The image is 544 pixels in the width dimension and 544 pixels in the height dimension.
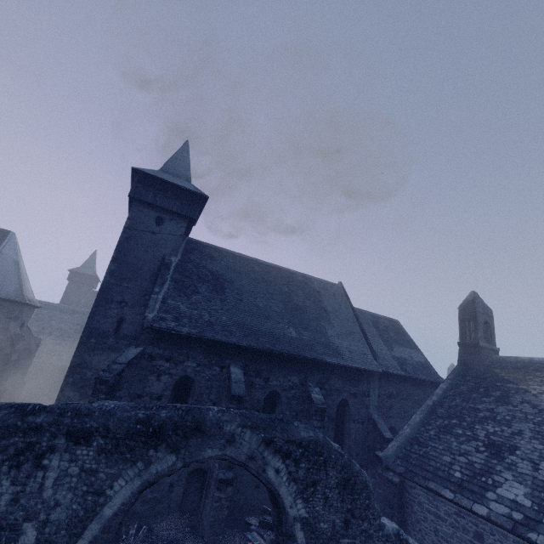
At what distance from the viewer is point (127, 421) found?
739 centimetres

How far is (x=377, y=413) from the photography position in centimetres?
1552

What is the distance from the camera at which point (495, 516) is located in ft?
30.0

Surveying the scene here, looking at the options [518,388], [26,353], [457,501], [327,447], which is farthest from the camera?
[26,353]

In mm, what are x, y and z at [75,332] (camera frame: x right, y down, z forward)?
(-22924, 7080, 31688)

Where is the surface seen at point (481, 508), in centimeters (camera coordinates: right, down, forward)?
(735, 830, 954)

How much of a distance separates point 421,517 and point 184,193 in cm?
1943

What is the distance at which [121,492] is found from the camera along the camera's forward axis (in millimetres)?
6992

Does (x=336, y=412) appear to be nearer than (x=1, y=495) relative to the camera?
No

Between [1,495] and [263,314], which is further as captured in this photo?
[263,314]

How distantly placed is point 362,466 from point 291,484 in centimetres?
832

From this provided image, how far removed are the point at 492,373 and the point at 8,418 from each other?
2032 cm

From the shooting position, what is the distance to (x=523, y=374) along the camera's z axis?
1381cm

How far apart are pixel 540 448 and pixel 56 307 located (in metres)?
43.9

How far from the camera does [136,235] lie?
48.6 feet

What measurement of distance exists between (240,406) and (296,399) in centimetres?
354

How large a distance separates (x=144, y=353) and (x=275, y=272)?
10216 millimetres

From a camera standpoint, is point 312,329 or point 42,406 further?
point 312,329

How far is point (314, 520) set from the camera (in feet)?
27.5

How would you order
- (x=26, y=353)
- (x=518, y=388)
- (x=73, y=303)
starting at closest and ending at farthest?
(x=518, y=388)
(x=26, y=353)
(x=73, y=303)

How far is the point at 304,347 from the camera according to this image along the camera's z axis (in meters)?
14.8

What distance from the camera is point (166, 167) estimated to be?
682 inches

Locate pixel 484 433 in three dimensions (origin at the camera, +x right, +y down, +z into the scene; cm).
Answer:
(939, 713, 1204)
